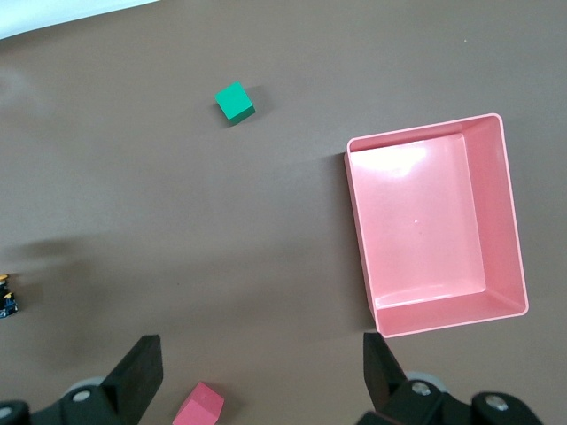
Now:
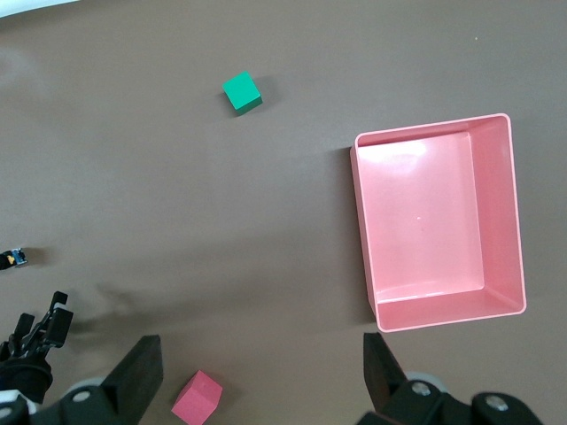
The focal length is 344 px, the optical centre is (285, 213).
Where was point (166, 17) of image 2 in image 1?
[158, 32]
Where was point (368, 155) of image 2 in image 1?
[361, 160]
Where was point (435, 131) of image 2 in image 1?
[428, 134]
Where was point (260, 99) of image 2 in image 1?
[252, 108]
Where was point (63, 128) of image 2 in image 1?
[60, 144]
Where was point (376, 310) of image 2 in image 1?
[375, 316]
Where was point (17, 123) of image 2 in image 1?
[16, 141]
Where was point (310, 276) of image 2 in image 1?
[309, 283]
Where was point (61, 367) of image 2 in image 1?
[63, 382]
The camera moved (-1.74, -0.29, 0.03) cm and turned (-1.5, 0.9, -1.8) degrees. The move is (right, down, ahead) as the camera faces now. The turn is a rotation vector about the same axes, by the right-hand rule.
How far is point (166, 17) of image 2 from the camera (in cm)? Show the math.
In image 1: (158, 32)
Lens distortion: small
With the camera's turn undone = (158, 32) rotated by (1.5, -0.9, 1.8) degrees = (156, 15)
Disparity in x = 156 - 166 = -10 px
Pixels from centre = 156 - 285 = -129 px
Depth = (focal length * move right - pixels from centre * move ahead) / disparity = (344 * (-1.74) - (-129) * 0.03) / (-10) = (-598.56 - (-3.87)) / (-10) = -594.69 / (-10) = 59.5 cm
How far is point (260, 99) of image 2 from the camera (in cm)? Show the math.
In image 1: (252, 108)
Lens distortion: small
With the camera's turn undone = (252, 108) rotated by (1.5, -0.9, 1.8) degrees = (250, 97)
Disparity in x = 250 - 260 = -10 px
Pixels from centre = 250 - 285 = -35 px
Depth = (focal length * move right - pixels from centre * move ahead) / disparity = (344 * (-1.74) - (-35) * 0.03) / (-10) = (-598.56 - (-1.05)) / (-10) = -597.51 / (-10) = 59.8 cm
